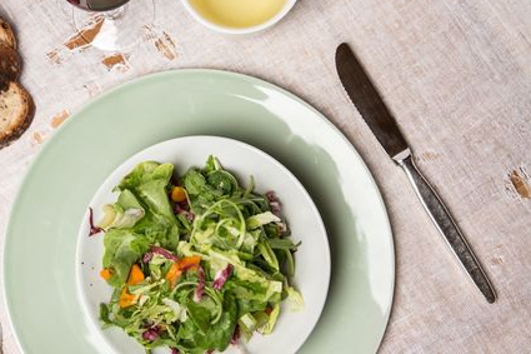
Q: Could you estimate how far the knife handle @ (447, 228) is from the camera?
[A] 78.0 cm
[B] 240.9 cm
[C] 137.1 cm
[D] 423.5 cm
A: [A] 78.0 cm
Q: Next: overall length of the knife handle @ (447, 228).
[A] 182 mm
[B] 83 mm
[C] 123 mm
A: [C] 123 mm
